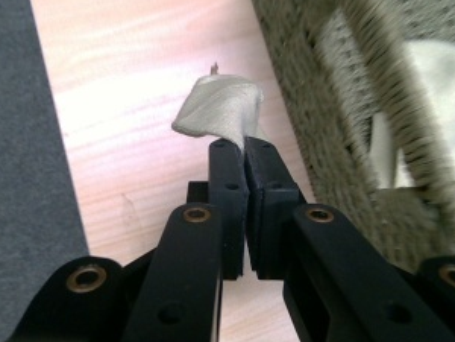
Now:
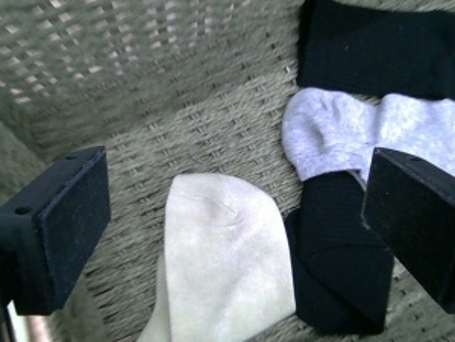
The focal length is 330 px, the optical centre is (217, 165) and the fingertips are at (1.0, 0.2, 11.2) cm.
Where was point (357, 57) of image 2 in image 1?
out of view
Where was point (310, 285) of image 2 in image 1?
out of view
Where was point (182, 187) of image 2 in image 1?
[420, 51]
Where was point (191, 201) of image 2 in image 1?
[429, 60]
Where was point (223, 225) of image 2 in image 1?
out of view
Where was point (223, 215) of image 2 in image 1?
out of view
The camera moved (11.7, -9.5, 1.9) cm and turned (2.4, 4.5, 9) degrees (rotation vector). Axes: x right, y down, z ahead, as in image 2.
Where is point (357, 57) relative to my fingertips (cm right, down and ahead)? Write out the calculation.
Match in image 1: out of view, so can't triangulate
Depth ≈ 24.2 cm
Right of the camera = (x − centre x) × depth / focal length = (357 − 217) × 24.2 / 330 = 10.3 cm
Down from the camera = (y − centre y) × depth / focal length = (57 − 165) × 24.2 / 330 = -7.9 cm
Offset = (right, down, depth) − fingertips = (10.3, -7.9, 24.2) − (1.0, 0.2, 11.2) = (9.3, -8.1, 13.0) cm
Would closing now pinch that exact spot? no
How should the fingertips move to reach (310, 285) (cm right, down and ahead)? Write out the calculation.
Match in image 1: out of view, so can't triangulate
Depth ≈ 20.6 cm
Right of the camera = (x − centre x) × depth / focal length = (310 − 217) × 20.6 / 330 = 5.8 cm
Down from the camera = (y − centre y) × depth / focal length = (285 − 165) × 20.6 / 330 = 7.5 cm
Offset = (right, down, depth) − fingertips = (5.8, 7.5, 20.6) − (1.0, 0.2, 11.2) = (4.8, 7.3, 9.4) cm
Would closing now pinch that exact spot? no
